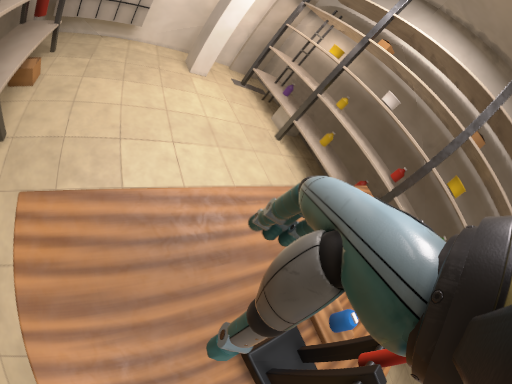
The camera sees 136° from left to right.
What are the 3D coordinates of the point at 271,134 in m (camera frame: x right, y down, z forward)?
(0.202, -0.748, 2.732)

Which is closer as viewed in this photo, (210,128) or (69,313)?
(69,313)

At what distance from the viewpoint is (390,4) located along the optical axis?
1.81 meters

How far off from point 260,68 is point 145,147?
3.05m

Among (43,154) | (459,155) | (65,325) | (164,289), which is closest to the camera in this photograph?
(65,325)

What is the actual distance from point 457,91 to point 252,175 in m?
2.57

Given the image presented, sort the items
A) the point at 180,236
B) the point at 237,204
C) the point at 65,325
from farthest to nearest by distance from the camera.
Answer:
the point at 237,204, the point at 180,236, the point at 65,325

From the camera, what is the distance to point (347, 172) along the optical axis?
252.7cm

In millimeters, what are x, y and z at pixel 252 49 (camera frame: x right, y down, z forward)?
(-60, -2455, 3156)

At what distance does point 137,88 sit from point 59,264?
2121 millimetres

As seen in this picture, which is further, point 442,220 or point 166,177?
point 442,220

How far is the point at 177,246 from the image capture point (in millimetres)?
393

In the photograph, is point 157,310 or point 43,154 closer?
point 157,310

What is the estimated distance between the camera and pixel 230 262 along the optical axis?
1.445ft

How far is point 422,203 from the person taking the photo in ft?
6.40

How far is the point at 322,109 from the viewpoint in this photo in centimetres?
292.1

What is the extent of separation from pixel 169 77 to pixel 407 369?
4.75 m

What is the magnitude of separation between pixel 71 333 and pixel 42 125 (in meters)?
1.66

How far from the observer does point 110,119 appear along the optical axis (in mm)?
1391

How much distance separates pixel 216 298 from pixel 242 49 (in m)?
3.78

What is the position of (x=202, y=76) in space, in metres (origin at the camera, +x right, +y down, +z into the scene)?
(-0.754, -1.629, 2.678)

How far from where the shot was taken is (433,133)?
1.80m

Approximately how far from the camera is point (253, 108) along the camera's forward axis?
2.92m
